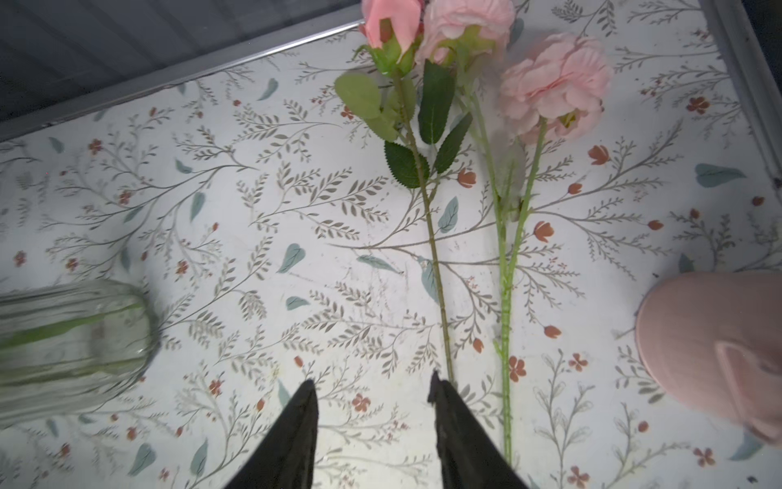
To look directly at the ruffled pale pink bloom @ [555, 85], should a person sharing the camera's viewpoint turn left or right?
right
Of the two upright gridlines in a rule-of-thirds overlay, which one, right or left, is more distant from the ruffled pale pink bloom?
left
